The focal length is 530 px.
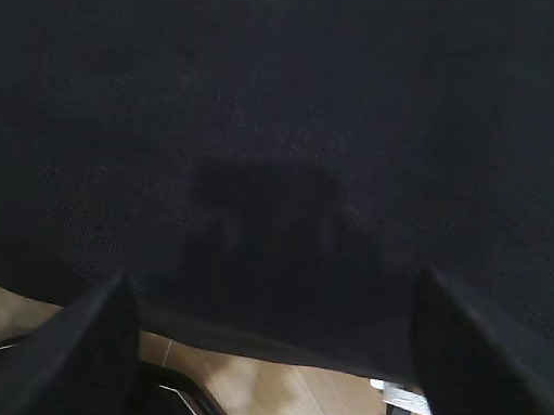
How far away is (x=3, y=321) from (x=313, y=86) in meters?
0.263

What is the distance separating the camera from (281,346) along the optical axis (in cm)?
29.7

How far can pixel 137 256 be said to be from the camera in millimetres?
303

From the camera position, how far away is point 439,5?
1.150 feet

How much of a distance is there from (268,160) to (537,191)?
162 mm

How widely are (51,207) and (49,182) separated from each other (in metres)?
0.015

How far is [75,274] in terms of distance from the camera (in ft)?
0.998

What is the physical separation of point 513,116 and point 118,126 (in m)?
0.243

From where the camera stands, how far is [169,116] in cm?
32.5

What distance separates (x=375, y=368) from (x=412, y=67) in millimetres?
187

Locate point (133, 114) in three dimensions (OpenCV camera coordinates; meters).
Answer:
(-0.087, -0.057, 0.324)

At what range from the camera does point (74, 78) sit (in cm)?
32.9

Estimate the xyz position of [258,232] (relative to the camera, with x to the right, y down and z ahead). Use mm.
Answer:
(-11, 15, 310)

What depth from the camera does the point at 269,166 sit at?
0.319 meters

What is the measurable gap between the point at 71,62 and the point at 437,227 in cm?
24.5

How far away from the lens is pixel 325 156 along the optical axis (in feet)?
1.057

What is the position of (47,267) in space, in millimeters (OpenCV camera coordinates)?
(-131, 34, 307)

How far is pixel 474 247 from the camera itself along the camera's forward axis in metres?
0.311
